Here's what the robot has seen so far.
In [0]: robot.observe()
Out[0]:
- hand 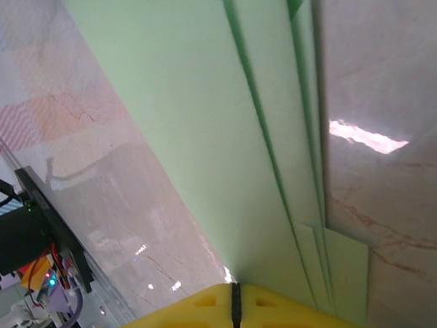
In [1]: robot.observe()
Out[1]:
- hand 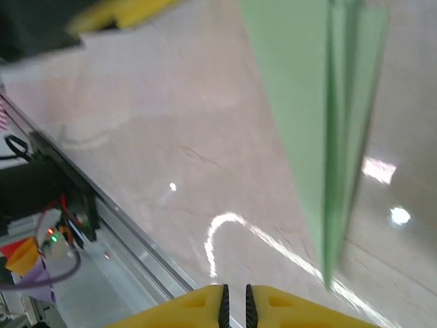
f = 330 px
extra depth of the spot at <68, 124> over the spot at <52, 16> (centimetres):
27.1
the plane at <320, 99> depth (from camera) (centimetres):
11.2
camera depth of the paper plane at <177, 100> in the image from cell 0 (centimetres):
7.8
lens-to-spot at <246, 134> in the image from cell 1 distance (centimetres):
14.6
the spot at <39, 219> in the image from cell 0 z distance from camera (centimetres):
36.2
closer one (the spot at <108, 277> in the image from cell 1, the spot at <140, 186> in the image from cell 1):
spot at <140, 186> in the image from cell 1
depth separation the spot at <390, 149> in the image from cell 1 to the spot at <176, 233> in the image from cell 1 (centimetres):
12.6
